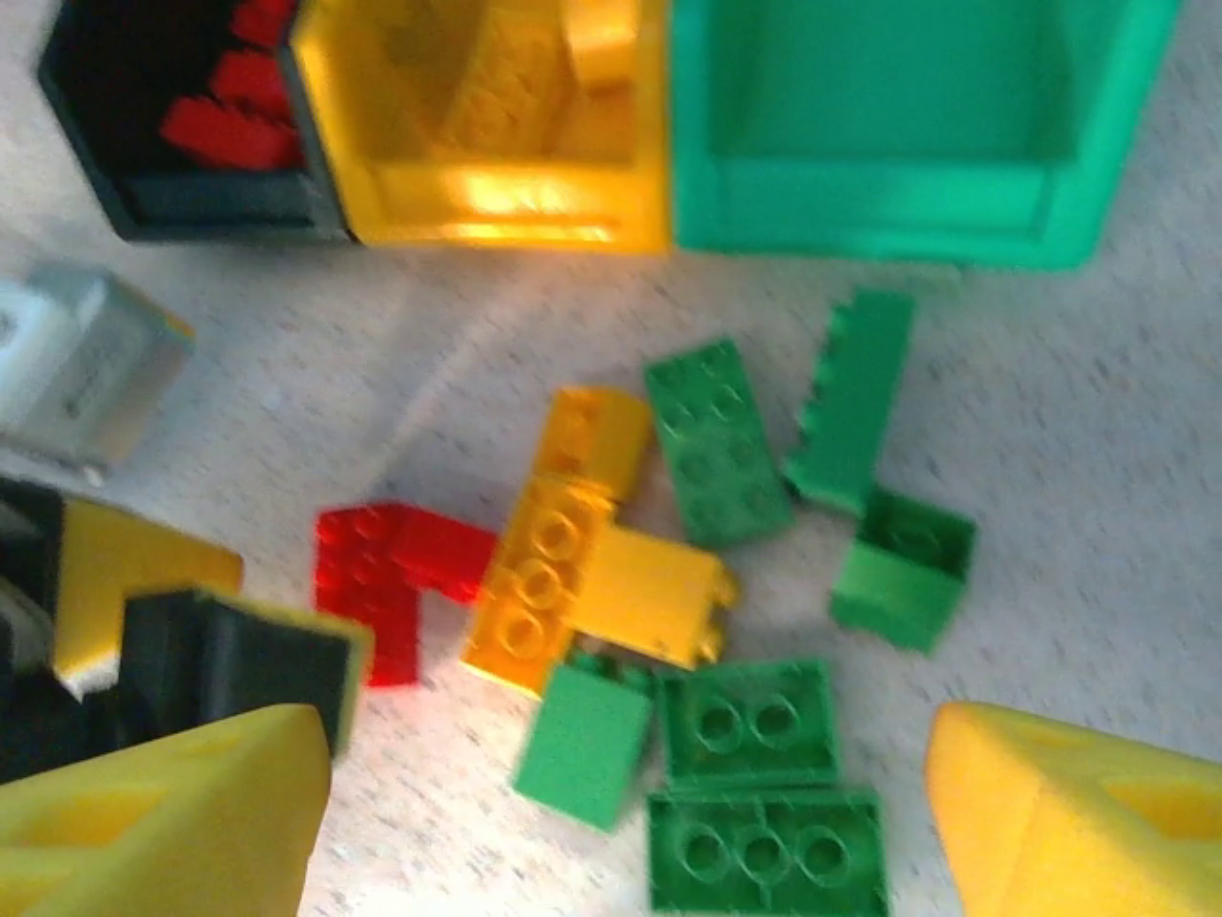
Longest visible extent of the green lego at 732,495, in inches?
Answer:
2.5 inches
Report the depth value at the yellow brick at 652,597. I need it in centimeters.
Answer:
21.4 centimeters
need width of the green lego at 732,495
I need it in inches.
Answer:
1.2 inches
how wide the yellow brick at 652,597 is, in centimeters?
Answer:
3.9 centimeters
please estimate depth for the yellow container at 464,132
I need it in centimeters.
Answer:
28.3 centimeters
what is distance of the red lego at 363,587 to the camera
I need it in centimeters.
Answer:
25.1 centimeters
